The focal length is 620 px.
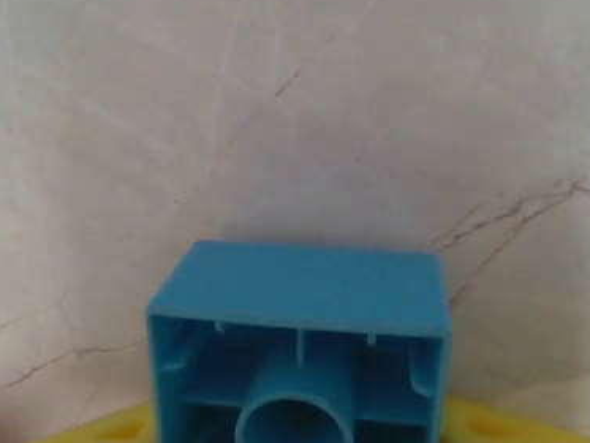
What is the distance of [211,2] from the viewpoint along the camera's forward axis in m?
0.077

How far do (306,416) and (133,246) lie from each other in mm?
35

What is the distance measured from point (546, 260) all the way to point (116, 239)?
6.0 centimetres

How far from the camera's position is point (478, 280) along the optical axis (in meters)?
0.084

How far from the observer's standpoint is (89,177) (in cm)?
8.9

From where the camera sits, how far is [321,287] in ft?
0.242

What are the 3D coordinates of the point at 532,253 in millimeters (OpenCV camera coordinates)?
(31, 4, 81)

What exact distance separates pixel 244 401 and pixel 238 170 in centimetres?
3.0

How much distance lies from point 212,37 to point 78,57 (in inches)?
0.76

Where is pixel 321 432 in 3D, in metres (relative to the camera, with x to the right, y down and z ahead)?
(0.003, 0.026, 0.078)

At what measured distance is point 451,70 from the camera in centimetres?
7.5

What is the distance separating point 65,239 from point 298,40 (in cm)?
4.6

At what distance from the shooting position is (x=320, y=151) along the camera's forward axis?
8.1 centimetres

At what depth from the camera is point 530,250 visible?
0.081m

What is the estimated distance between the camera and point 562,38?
2.80 inches

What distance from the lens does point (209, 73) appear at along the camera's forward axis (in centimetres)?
8.0

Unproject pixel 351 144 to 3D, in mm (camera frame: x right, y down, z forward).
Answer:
(7, -10, 80)

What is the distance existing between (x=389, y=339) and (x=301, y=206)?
21 millimetres
